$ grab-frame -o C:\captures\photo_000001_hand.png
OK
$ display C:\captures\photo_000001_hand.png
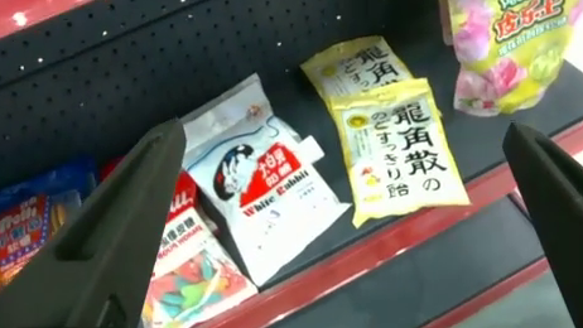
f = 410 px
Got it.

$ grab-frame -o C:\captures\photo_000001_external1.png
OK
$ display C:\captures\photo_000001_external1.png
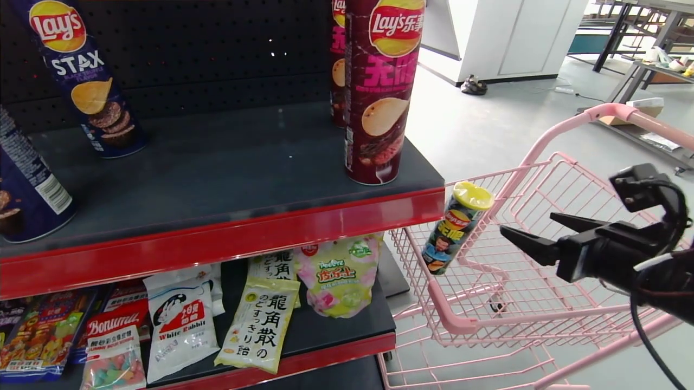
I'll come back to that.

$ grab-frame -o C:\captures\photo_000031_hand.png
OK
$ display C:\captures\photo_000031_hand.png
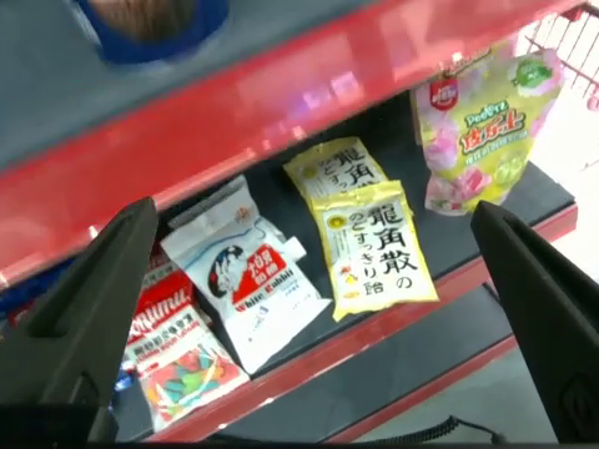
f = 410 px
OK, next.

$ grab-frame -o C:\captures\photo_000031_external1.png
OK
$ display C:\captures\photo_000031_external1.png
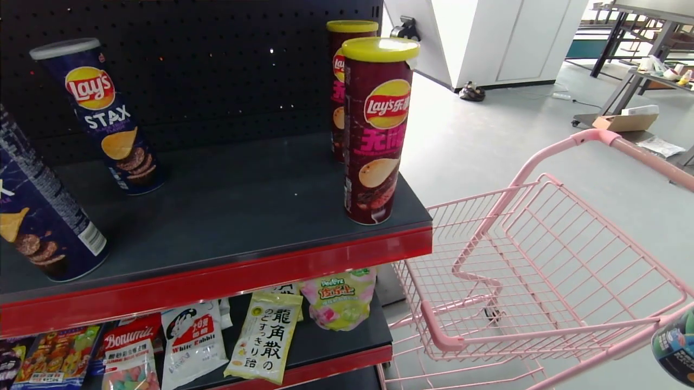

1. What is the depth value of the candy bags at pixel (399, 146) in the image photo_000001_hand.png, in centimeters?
Depth: 50 centimeters.
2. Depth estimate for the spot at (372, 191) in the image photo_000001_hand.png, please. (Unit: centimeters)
About 48 centimeters.
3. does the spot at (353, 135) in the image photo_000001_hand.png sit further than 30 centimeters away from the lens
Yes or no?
yes
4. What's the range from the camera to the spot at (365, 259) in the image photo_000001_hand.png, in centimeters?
That's 49 centimeters.
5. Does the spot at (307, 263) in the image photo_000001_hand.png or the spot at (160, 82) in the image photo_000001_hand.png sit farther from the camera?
Looks like the spot at (160, 82) in the image photo_000001_hand.png.
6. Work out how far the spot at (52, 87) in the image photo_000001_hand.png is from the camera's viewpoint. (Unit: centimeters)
Roughly 52 centimeters from the viewpoint.
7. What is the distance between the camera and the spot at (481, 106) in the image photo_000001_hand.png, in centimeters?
I'd say 52 centimeters.
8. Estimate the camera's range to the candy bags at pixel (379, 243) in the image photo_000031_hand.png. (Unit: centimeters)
I'd say 56 centimeters.
